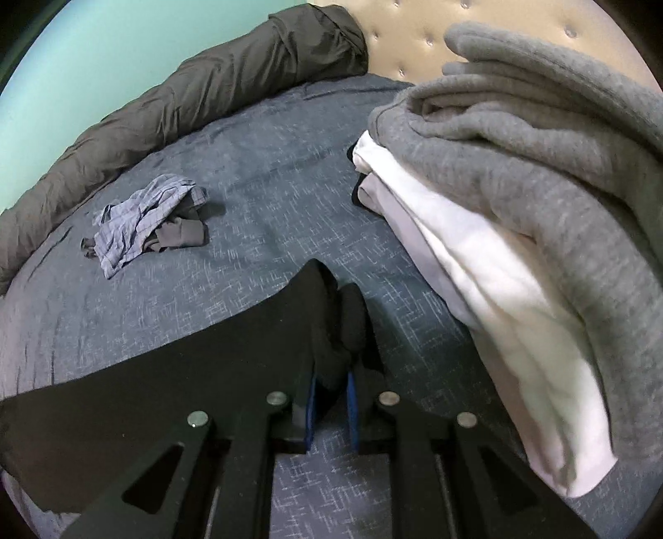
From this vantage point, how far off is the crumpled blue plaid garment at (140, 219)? 0.284m.
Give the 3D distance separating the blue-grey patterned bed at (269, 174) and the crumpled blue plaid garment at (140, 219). 0.203m.
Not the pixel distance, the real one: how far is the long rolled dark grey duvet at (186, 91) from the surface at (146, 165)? 0.225m.
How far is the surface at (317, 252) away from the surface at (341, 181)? 0.112m.
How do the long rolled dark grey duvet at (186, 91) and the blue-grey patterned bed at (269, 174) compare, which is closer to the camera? The blue-grey patterned bed.
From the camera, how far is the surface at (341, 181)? 0.297m.
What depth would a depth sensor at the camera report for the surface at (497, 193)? 0.081m.
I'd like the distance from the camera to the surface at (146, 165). 0.478m.
